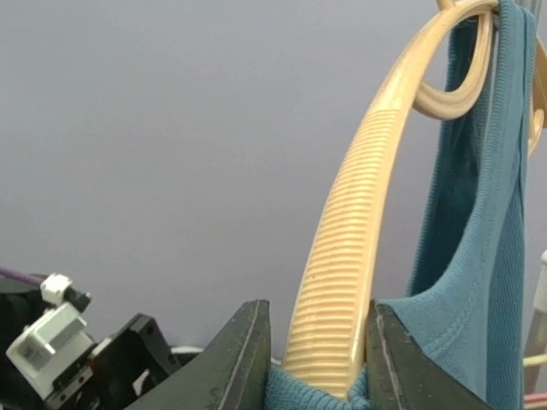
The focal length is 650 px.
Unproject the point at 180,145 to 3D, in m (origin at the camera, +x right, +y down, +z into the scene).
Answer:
(-0.129, -0.082, 0.930)

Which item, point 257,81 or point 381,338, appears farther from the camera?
point 257,81

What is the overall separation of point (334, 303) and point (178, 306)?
0.873m

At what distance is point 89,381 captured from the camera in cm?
52.8

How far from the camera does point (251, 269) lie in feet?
3.313

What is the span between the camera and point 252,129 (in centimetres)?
96.5

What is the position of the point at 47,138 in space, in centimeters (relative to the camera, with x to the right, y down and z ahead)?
(-29.0, -8.5, 86.2)

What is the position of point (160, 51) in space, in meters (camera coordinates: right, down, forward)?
(-0.150, -0.206, 0.895)

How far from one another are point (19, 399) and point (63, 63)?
1.527 feet

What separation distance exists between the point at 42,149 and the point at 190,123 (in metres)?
0.199

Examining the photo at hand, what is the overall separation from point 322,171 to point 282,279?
0.182 m

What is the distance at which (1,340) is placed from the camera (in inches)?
21.86

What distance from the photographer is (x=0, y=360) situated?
0.560 m

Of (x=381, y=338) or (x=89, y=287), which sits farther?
(x=89, y=287)

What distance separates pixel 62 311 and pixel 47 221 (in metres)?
0.403

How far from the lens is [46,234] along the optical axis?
88.4 centimetres

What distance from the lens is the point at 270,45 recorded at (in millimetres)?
950

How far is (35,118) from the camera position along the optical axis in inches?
33.55

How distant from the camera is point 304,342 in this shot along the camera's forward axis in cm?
12.3

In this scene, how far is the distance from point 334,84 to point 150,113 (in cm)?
28.5
